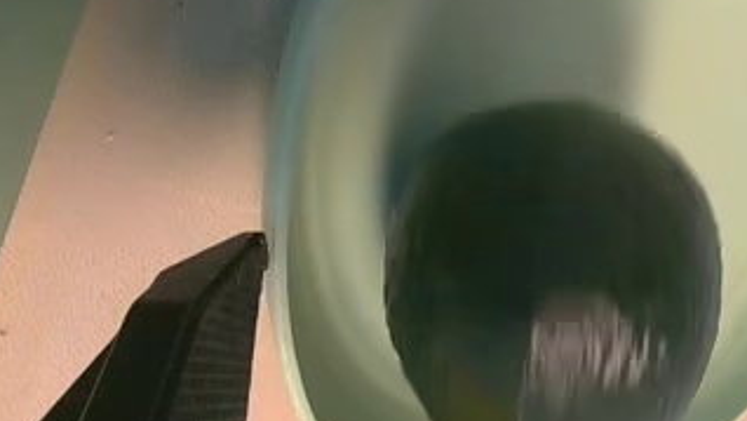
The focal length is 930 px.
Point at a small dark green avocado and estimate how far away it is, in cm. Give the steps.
Location: (550, 234)
Edges: (386, 299), (719, 299)
Size in pixels = 719 - 386 = 333 px
True size: about 5.7 cm
Distance from the camera = focal length * true size / size in pixels = 930 * 5.7 / 333 = 15.9 cm
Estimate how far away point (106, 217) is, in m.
0.142
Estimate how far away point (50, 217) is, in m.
0.137
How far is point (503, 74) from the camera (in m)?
0.173
